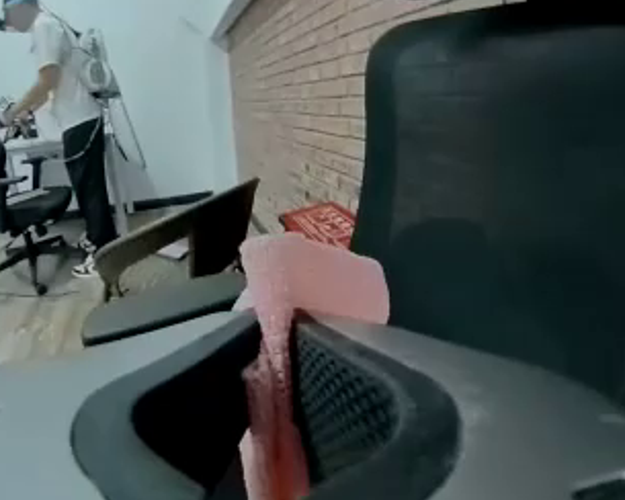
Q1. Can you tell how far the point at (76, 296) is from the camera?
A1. 141.6 centimeters.

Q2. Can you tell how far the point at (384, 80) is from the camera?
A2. 42.8 centimeters.

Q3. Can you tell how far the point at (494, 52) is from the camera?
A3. 30.7 centimeters.

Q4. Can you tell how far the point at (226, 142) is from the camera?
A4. 252.2 centimeters.

